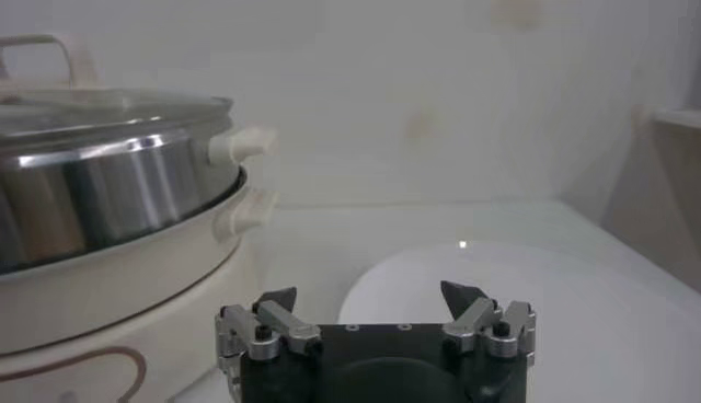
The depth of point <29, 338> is 221 mm.
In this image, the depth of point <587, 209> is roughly 713 mm.
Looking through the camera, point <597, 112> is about 645 mm away.
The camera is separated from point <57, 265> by 212 mm.
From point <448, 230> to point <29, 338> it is 502 mm.
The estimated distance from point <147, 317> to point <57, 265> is 72 mm.
